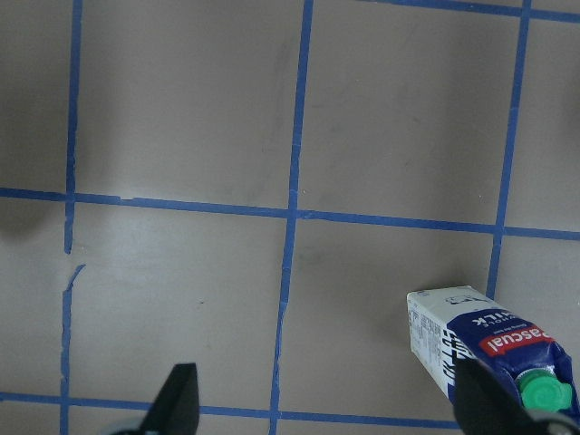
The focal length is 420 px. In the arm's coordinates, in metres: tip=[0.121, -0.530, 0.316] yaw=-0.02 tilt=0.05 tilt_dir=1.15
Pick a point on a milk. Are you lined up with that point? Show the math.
Milk: at (489, 350)
Going straight down, the gripper lands at: (298, 255)
Gap right in the picture ≈ 0.141 m
Gap up in the picture ≈ -0.053 m
Picture right, in the arm's axes = (cos(yaw), sin(yaw)) = (cos(-0.02), sin(-0.02)) = (1.000, -0.020)
Picture up, in the arm's axes = (-sin(yaw), cos(yaw)) = (0.020, 1.000)
Move = gap right × picture right + gap up × picture up = 0.141 × (1.000, -0.020) + (-0.053) × (0.020, 1.000) = (0.140, -0.056) m
Goal = tip + move = (0.121, -0.530) + (0.140, -0.056) = (0.261, -0.586) m
Length of the move = √(0.140² + (-0.056)²) = 0.151 m
Lined up (within 0.02 m)? 0.151 ≥ 0.02, so no
